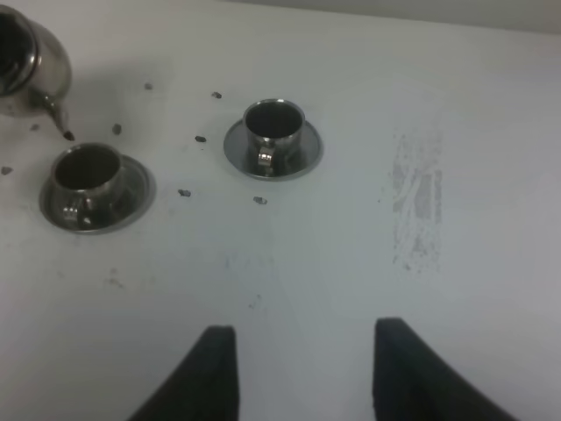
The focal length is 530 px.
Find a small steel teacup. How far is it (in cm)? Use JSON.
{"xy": [273, 122], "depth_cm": 49.9}
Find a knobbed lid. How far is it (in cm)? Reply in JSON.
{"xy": [18, 46], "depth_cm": 39.5}
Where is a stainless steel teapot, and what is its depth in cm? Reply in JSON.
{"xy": [36, 72], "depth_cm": 40.6}
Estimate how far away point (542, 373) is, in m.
0.38
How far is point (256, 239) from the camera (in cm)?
45.2
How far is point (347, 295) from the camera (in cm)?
41.7
